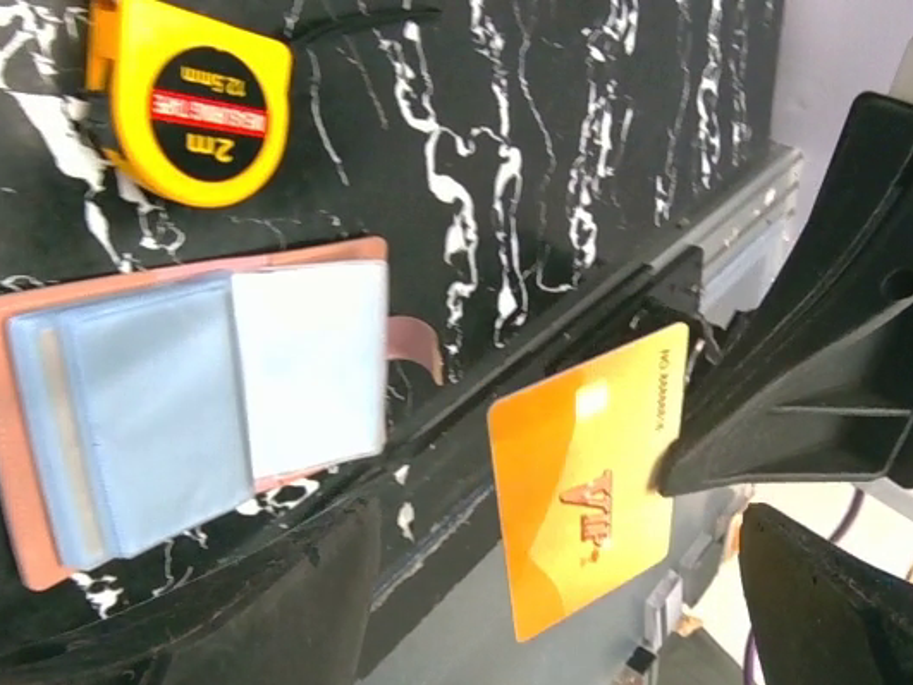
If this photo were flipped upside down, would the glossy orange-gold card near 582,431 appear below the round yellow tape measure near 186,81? no
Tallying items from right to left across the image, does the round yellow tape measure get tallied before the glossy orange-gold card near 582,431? no
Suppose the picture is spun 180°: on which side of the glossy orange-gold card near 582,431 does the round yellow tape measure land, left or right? right
